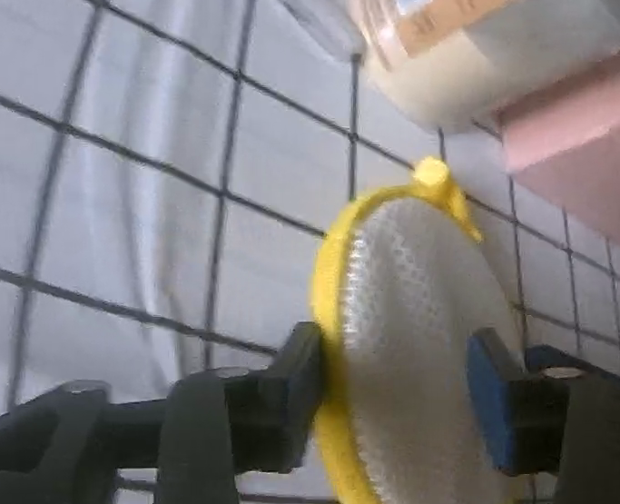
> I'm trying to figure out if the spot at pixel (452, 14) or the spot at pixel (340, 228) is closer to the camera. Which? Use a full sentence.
Between the spot at pixel (340, 228) and the spot at pixel (452, 14), the nearer to the camera turns out to be the spot at pixel (340, 228).
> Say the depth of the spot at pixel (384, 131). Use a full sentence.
The depth of the spot at pixel (384, 131) is 239 millimetres.
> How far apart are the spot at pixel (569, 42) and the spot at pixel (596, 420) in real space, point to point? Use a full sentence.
The distance from the spot at pixel (569, 42) to the spot at pixel (596, 420) is 153 millimetres.
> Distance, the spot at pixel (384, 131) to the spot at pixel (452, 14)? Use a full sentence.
The spot at pixel (384, 131) and the spot at pixel (452, 14) are 50 millimetres apart.
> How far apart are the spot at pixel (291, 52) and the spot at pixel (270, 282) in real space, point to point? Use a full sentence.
The straight-line distance between the spot at pixel (291, 52) and the spot at pixel (270, 282) is 80 millimetres.
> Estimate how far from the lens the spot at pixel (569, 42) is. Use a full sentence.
In this image, the depth of the spot at pixel (569, 42) is roughly 201 millimetres.
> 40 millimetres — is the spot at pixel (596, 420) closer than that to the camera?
Nope.
